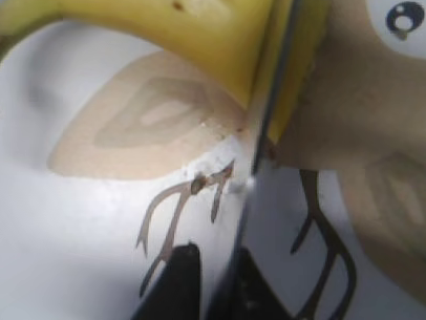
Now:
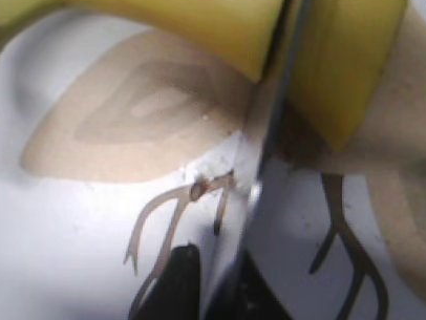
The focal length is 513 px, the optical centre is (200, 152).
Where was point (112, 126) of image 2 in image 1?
[125, 132]
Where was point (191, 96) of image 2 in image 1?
[191, 106]
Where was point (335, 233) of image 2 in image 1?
[311, 219]
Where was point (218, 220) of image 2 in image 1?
[215, 210]
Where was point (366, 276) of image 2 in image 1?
[338, 255]
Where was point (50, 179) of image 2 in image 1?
[73, 178]
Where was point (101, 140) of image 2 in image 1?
[115, 144]
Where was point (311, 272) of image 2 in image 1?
[292, 252]
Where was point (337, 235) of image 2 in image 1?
[313, 221]
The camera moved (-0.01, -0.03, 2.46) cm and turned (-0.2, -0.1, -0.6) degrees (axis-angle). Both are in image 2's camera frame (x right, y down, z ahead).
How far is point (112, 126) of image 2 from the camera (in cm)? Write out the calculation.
In image 1: (125, 132)
Lens distortion: small
Without the rotation = (125, 132) rotated by (0.2, 0.1, 0.6) degrees = (126, 129)
Parallax in x = 126 - 112 = 14 px
Pixels from centre = 126 - 200 = -74 px
Depth = (focal length * move right - pixels from centre * move ahead) / parallax = (513 * (-0.01) - (-74) * 2.46) / 14 = (-5.13 - (-182.04)) / 14 = 176.91 / 14 = 12.6 cm
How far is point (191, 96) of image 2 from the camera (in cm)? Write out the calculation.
In image 1: (191, 106)
Lens distortion: small
Without the rotation = (191, 106) rotated by (0.2, 0.1, 0.6) degrees = (192, 104)
Parallax in y = 104 - 96 = 8 px, too small to triangulate
Depth by eye: about 12.5 cm
